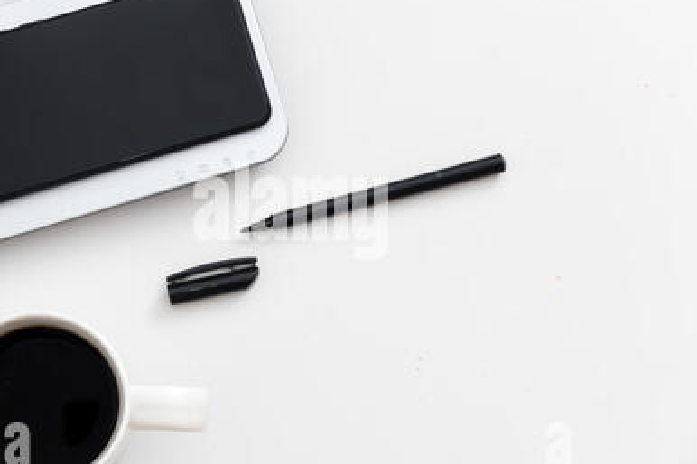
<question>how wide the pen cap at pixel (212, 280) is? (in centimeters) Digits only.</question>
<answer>1.4</answer>
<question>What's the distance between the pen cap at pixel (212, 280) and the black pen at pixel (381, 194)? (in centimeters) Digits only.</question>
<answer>9.2</answer>
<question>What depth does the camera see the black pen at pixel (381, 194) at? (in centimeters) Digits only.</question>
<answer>70.9</answer>
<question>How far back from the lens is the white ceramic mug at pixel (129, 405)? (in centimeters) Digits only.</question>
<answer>63.0</answer>
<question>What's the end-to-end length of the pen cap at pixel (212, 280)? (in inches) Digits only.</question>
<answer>1.8</answer>
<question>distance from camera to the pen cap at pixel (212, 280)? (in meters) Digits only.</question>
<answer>0.704</answer>
